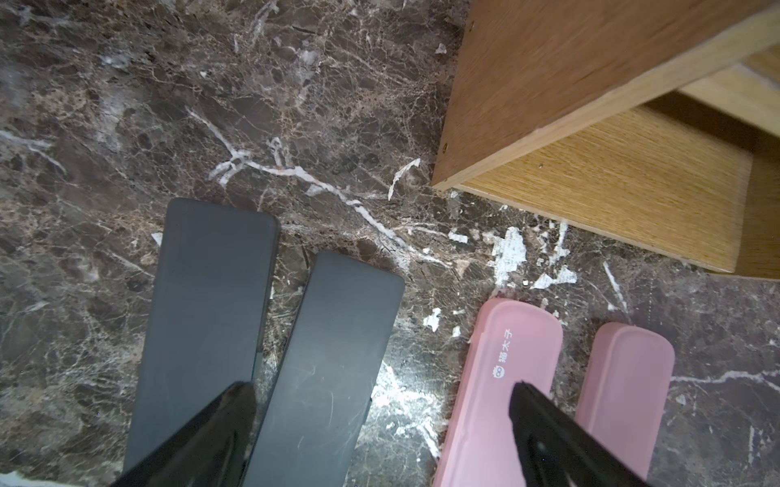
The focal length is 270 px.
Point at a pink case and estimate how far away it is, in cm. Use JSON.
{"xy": [632, 356], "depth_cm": 24.7}
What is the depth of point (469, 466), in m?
0.220
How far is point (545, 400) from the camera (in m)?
0.083
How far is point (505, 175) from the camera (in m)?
0.219
